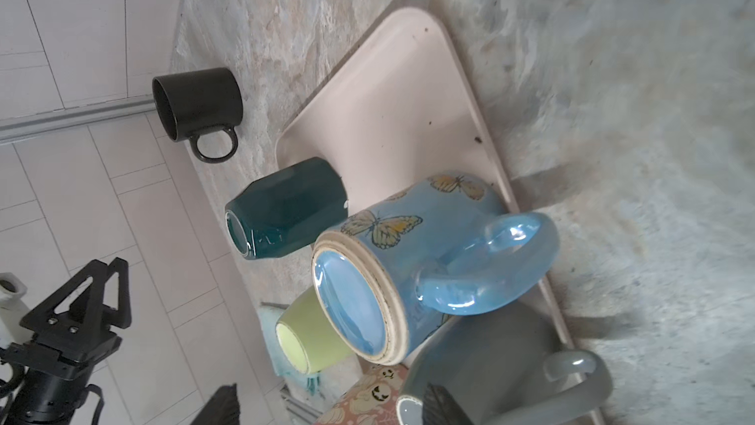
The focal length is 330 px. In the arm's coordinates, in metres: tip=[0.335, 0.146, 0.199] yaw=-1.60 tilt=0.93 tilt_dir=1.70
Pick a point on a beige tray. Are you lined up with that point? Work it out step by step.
Beige tray: pixel (391, 121)
Where the gripper would land if it went straight down: (586, 190)
Gap right in the image ≈ -0.142 m
Gap up in the image ≈ -0.002 m
Image right, in the arm's axes = (cos(yaw), sin(yaw)) = (cos(-1.60), sin(-1.60)) = (-0.029, -1.000)
Image up, in the arm's axes = (-sin(yaw), cos(yaw)) = (1.000, -0.029)
Move = gap right × image right + gap up × image up = -0.142 × (-0.029, -1.000) + (-0.002) × (1.000, -0.029) = (0.002, 0.142) m
Target = tip + move = (0.335, 0.146) + (0.002, 0.142) = (0.337, 0.288) m
Length of the move = √(0.002² + 0.142²) = 0.142 m
Lined up (within 0.02 m)? 0.142 ≥ 0.02, so no
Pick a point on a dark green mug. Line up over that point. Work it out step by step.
Dark green mug: pixel (292, 204)
Where the gripper would land if it went straight down: (586, 190)
Gap right in the image ≈ -0.201 m
Gap up in the image ≈ -0.083 m
Image right, in the arm's axes = (cos(yaw), sin(yaw)) = (cos(-1.60), sin(-1.60)) = (-0.029, -1.000)
Image up, in the arm's axes = (-sin(yaw), cos(yaw)) = (1.000, -0.029)
Move = gap right × image right + gap up × image up = -0.201 × (-0.029, -1.000) + (-0.083) × (1.000, -0.029) = (-0.077, 0.203) m
Target = tip + move = (0.335, 0.146) + (-0.077, 0.203) = (0.258, 0.349) m
Length of the move = √((-0.077)² + 0.203²) = 0.217 m
Lined up before moving (within 0.02 m)? 0.217 ≥ 0.02, so no
